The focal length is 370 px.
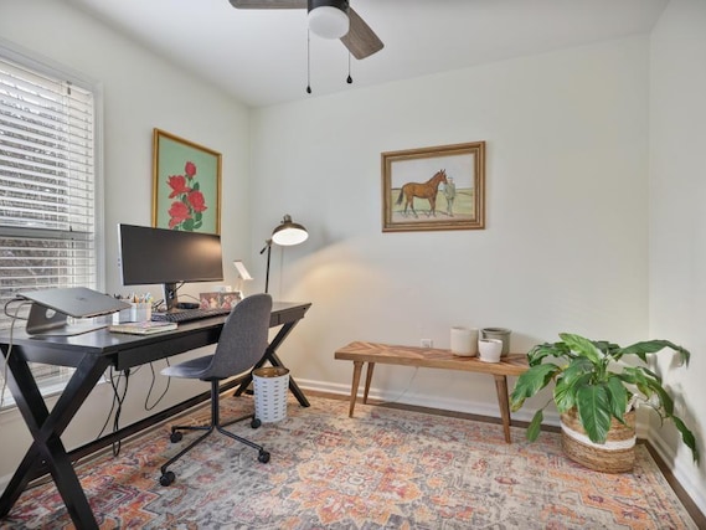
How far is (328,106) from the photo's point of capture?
319 centimetres

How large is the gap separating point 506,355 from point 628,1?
2.15 meters

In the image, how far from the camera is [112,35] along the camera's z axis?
2337mm

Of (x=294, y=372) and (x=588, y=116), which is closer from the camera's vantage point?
(x=588, y=116)

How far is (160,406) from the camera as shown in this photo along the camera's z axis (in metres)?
2.65

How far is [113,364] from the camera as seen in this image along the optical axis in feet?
4.94

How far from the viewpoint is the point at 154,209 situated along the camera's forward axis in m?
2.58

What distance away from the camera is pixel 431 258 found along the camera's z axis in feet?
9.25

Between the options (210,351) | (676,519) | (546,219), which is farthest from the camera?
(210,351)

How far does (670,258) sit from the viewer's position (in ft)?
6.38

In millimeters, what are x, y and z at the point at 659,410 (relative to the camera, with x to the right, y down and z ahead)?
(1632, 772, 1900)

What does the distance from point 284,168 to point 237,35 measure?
116 cm

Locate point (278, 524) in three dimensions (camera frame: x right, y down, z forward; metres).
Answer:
(-0.31, 1.08, 1.56)

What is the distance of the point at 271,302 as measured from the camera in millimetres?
2193

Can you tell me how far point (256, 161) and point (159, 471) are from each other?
8.32ft

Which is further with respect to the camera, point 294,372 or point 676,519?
point 294,372

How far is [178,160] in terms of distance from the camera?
2763 millimetres

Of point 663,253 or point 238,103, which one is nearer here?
point 663,253

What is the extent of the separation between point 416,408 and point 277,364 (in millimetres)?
1097

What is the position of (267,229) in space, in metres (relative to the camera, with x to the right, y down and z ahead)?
(-0.78, -0.33, 3.45)

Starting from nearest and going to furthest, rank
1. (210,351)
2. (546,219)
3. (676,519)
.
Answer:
1. (676,519)
2. (546,219)
3. (210,351)

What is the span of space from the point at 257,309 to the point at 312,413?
1058 millimetres

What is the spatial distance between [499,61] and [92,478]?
3.50 m
